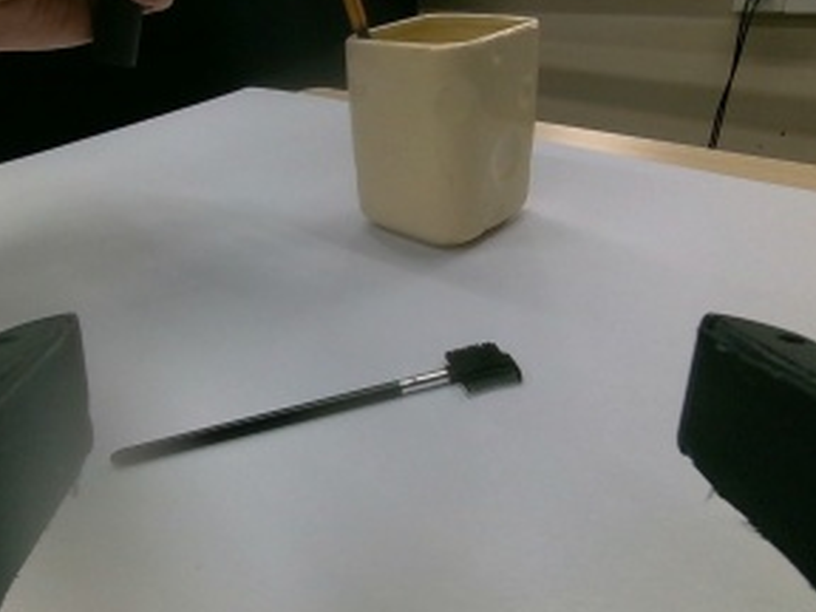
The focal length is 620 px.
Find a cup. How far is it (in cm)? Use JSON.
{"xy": [443, 66], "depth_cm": 28.9}
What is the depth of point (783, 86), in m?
1.230
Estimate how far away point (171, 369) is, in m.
0.280
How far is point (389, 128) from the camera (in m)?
0.327
